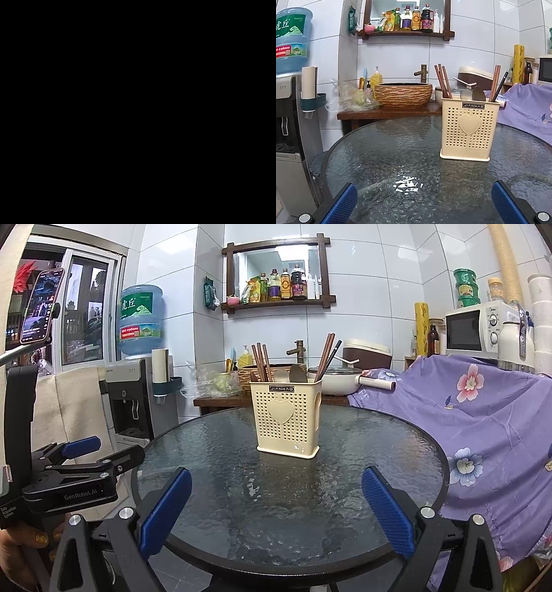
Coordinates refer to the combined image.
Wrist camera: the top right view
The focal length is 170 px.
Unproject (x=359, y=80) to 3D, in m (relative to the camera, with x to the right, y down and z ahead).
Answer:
(-0.455, -0.269, 1.330)

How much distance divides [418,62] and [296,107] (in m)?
0.97

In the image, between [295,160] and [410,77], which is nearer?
[295,160]

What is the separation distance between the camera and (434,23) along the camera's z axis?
1.19 meters

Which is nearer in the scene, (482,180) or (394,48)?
(482,180)

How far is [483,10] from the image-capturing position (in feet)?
4.10

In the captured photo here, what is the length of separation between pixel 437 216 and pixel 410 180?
4.46 inches

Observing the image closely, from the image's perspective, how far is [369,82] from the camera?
1230mm

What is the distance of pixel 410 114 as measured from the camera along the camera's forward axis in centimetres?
94.4

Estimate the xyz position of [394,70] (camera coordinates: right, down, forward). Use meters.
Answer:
(-0.165, -0.348, 1.347)

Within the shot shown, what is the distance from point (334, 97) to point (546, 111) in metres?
1.31

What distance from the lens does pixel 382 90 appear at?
3.243ft

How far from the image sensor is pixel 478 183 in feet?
1.00

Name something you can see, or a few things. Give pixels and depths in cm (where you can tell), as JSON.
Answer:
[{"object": "cream perforated utensil holder", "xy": [468, 131], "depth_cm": 38.6}, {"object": "woven basin", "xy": [404, 94], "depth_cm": 95.9}, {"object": "water dispenser", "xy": [281, 126]}]

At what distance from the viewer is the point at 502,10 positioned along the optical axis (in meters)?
1.25

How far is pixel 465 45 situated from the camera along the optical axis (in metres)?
1.33

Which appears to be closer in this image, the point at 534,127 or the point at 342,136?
the point at 534,127

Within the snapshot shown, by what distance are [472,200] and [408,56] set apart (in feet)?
4.08
